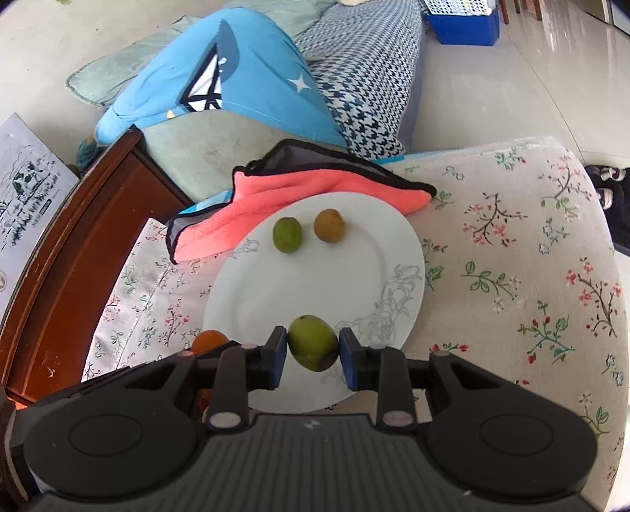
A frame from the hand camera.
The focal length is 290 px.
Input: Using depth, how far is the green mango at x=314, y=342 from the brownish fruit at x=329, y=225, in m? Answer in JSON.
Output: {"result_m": 0.135}
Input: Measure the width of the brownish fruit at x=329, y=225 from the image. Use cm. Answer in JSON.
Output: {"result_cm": 2.8}
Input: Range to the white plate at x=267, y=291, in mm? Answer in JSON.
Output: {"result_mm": 264}
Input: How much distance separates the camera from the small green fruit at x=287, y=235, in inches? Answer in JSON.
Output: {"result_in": 10.4}
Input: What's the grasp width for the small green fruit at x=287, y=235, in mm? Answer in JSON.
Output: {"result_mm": 28}
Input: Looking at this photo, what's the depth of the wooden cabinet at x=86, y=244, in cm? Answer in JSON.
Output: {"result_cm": 34.2}
